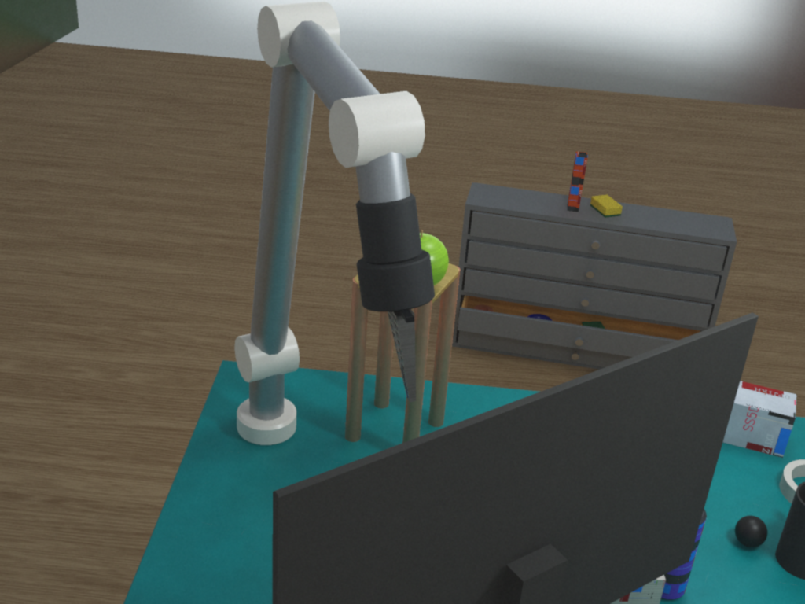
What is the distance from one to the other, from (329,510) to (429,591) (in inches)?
7.09

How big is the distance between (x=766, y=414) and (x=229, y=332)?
7.133ft

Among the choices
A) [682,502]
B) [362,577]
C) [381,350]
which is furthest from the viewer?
[381,350]

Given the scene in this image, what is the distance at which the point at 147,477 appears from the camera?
2783mm

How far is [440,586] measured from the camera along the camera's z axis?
926 mm

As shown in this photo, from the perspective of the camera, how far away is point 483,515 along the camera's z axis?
0.914 metres

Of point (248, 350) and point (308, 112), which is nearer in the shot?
point (308, 112)

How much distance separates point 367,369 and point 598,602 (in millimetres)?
2210

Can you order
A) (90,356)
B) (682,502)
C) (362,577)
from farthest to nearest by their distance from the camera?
(90,356) > (682,502) > (362,577)

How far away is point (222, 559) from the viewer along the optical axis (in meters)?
1.334

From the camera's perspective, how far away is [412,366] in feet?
3.565

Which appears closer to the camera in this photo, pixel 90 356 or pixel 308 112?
pixel 308 112

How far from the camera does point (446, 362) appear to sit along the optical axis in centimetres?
154.6

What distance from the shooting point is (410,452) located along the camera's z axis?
0.815 m

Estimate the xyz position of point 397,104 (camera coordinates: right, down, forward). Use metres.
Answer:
(-0.005, -0.194, 1.017)

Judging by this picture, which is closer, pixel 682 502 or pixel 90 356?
pixel 682 502

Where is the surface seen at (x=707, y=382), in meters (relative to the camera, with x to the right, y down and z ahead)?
(0.304, 0.080, 1.031)

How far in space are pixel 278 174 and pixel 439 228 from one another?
2.945 m

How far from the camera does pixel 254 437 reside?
1.529m

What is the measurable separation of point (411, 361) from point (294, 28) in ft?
1.290

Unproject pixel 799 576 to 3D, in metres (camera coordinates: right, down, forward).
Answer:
(0.528, 0.365, 1.374)

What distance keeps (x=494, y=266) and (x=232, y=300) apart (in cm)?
95.6

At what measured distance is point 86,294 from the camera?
357.6cm
